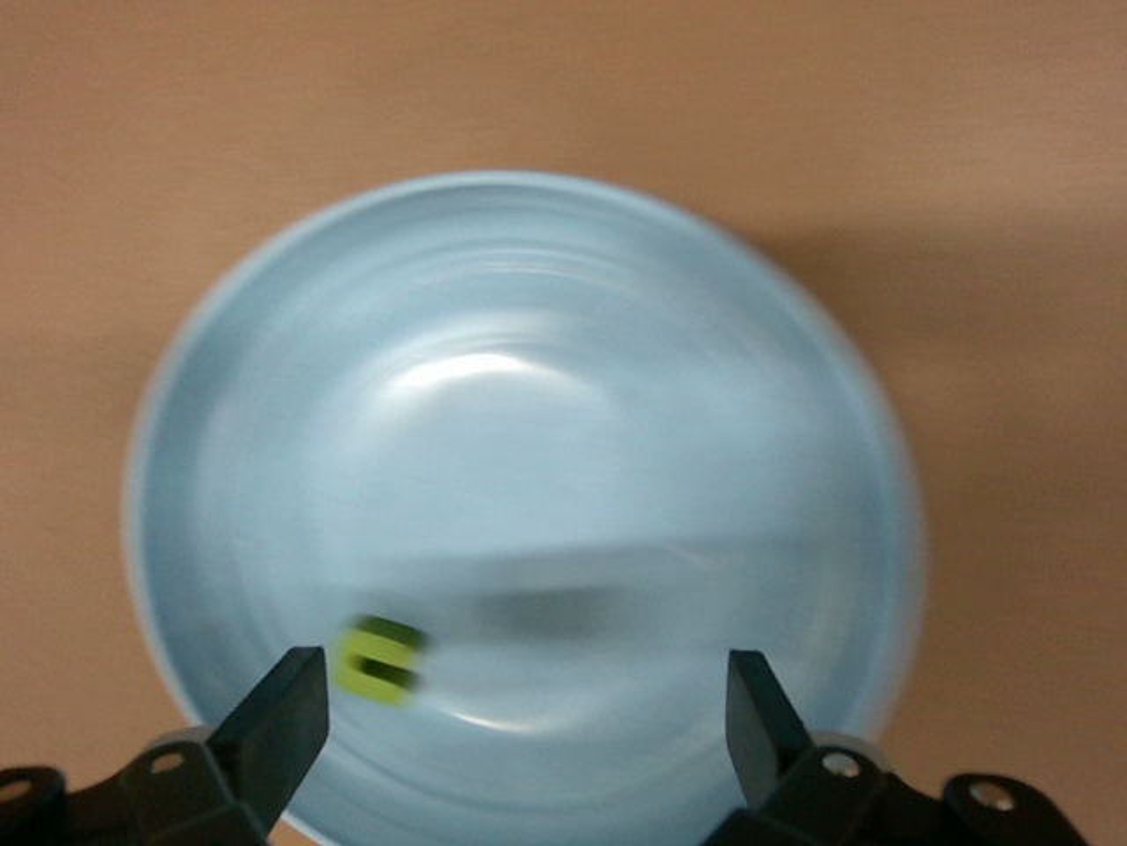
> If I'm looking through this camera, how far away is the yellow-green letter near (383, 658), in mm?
196 mm
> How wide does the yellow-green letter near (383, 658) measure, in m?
0.024 m
